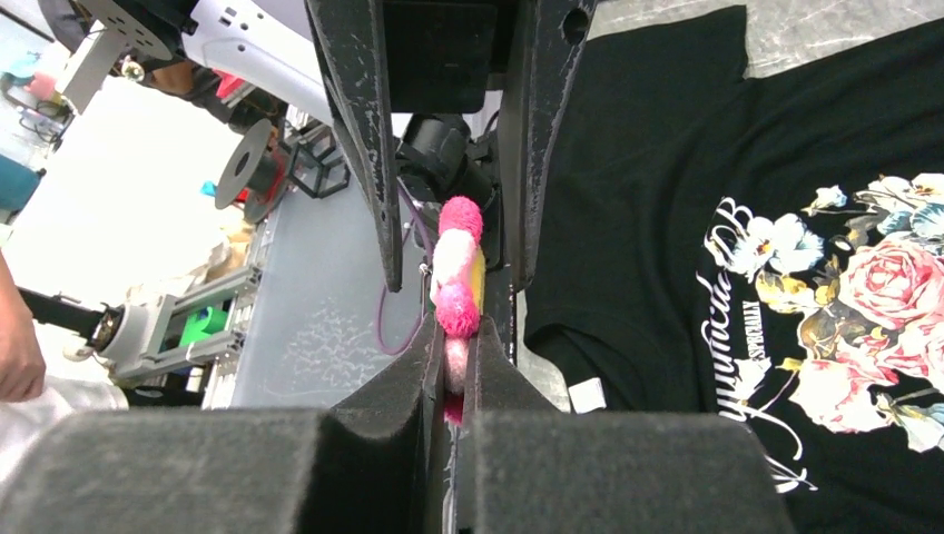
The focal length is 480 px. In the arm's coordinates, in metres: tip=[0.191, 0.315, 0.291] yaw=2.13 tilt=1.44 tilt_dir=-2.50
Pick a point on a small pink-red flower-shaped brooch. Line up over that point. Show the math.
Small pink-red flower-shaped brooch: pixel (456, 273)
Spot straight below the gripper: (689, 458)
Error right in the picture ~ 0.015 m, after correcting for the viewing angle (in raw pixels, the point is left of the landing spot)
Error up in the picture ~ 0.003 m
Picture right, in the arm's axes = (cos(yaw), sin(yaw)) = (cos(2.13), sin(2.13)) = (-0.531, 0.848)
Picture up, in the arm's axes = (-sin(yaw), cos(yaw)) = (-0.848, -0.531)
Move = error right * picture right + error up * picture up = 0.015 * (-0.531, 0.848) + 0.003 * (-0.848, -0.531) = (-0.011, 0.011) m
Target = tip + move = (0.191, 0.315) + (-0.011, 0.011) = (0.180, 0.326) m
Distance to move = sqrt((-0.011)**2 + 0.011**2) = 0.016 m
Lined up before moving (within 0.02 m)? 0.016 < 0.02, so yes
